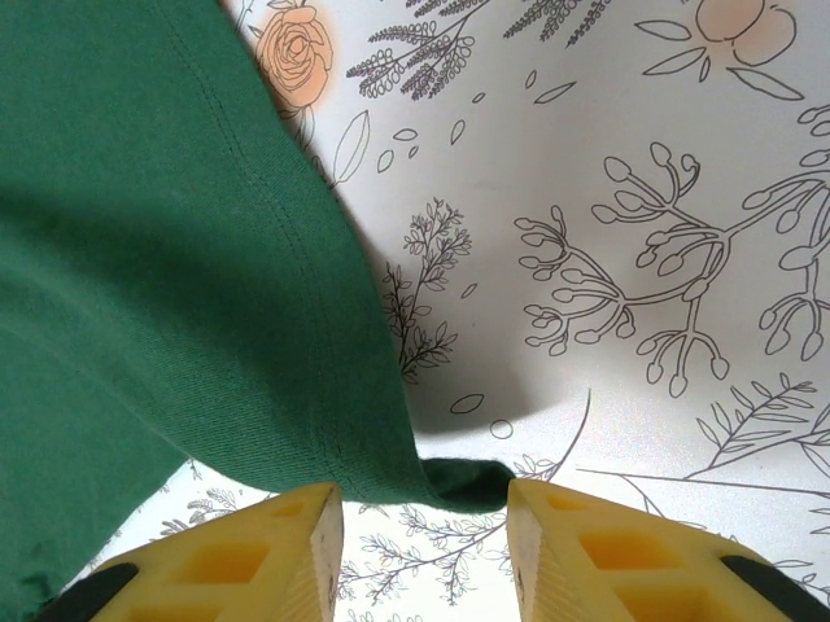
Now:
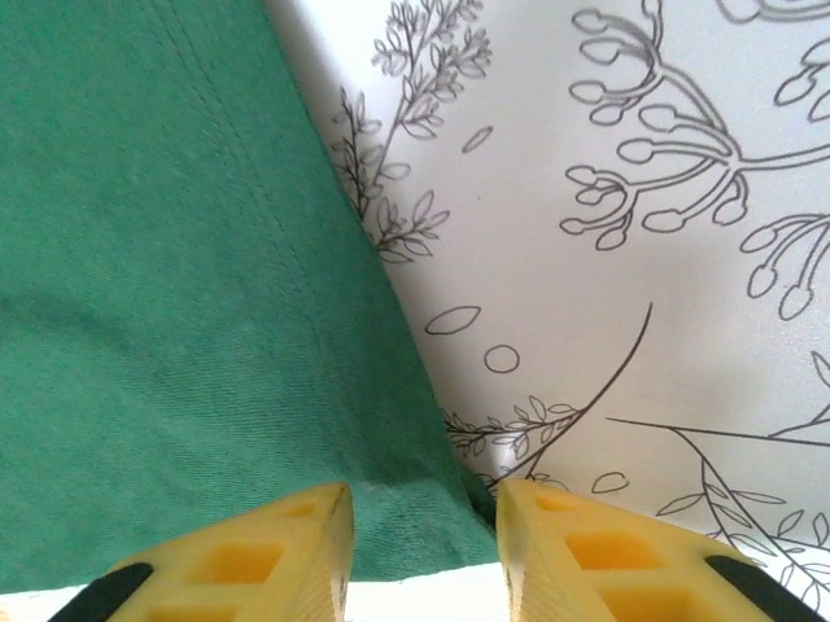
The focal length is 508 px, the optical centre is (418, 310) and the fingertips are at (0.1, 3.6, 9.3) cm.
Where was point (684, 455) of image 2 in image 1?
[631, 494]
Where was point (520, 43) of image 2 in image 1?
[487, 236]
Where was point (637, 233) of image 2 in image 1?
[572, 345]
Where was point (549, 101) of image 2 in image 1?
[508, 268]
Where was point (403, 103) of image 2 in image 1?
[423, 270]
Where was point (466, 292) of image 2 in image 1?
[473, 384]
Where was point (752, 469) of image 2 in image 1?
[679, 503]
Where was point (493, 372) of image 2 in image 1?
[497, 438]
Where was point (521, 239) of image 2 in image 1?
[503, 350]
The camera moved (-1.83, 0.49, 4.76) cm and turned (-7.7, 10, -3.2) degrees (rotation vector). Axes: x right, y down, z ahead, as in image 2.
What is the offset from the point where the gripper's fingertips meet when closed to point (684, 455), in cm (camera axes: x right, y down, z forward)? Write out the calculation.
In image 1: (631, 494)
Lens distortion: small
Corrected for the turn = (631, 494) rotated by (7.7, -10, 3.2) degrees = (519, 421)
Disparity in x = 519 − 684 = -165 px
Pixels from centre = 519 − 418 = 101 px
Depth = (focal length × move right − pixels from centre × move ahead) ÷ disparity = (508 × (-1.83) − 101 × 4.76) ÷ (-165) = (-929.64 − 480.76) ÷ (-165) = -1410.4 ÷ (-165) = 8.5 cm
Right of the camera = (x − centre x) × depth ÷ focal length = (684 − 418) × 8.5 ÷ 508 = 4.5 cm
Down from the camera = (y − centre y) × depth ÷ focal length = (455 − 310) × 8.5 ÷ 508 = 2.4 cm
From the fingertips = (right, down, depth) − fingertips = (4.5, 2.4, 8.5) − (0.1, 3.6, 9.3) = (4.4, -1.2, -0.8) cm
Between the fingers? maybe
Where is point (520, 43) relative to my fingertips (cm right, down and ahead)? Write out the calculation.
In image 1: (487, 236)
Lens distortion: small
Corrected for the turn = (487, 236) rotated by (7.7, -10, 3.2) degrees = (405, 167)
Disparity in y = 167 − 43 = 124 px
Pixels from centre = 167 − 310 = -143 px
Depth = (focal length × move down − pixels from centre × move ahead) ÷ disparity = (508 × 0.49 − (-143) × 4.76) ÷ 124 = (248.92 − (-680.68)) ÷ 124 = 929.6 ÷ 124 = 7.5 cm
Right of the camera = (x − centre x) × depth ÷ focal length = (520 − 418) × 7.5 ÷ 508 = 1.5 cm
Down from the camera = (y − centre y) × depth ÷ focal length = (43 − 310) × 7.5 ÷ 508 = -3.9 cm
From the fingertips = (right, down, depth) − fingertips = (1.5, -3.9, 7.5) − (0.1, 3.6, 9.3) = (1.4, -7.5, -1.8) cm
Between the fingers? no
